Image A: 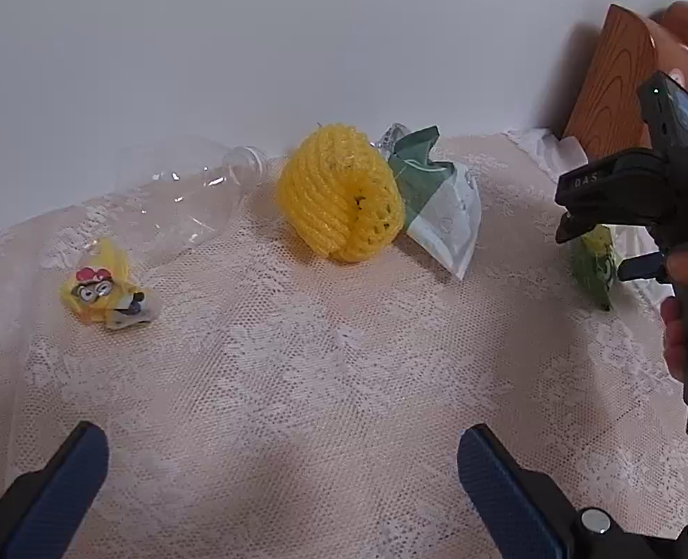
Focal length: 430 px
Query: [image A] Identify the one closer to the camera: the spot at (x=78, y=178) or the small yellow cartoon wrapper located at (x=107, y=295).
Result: the small yellow cartoon wrapper located at (x=107, y=295)
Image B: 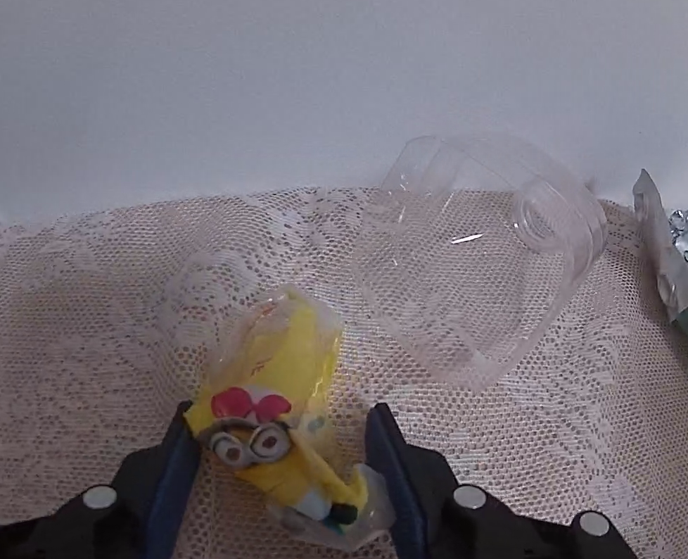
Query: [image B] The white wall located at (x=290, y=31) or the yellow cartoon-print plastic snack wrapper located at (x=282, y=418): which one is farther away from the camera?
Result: the white wall
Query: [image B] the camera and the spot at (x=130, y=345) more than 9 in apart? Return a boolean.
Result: false
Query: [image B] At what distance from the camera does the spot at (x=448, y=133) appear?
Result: 6.6 in
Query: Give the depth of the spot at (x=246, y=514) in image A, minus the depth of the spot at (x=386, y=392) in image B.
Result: 1.4 in
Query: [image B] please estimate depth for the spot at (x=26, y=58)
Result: 4.2 in
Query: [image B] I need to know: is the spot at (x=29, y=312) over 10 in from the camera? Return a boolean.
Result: false
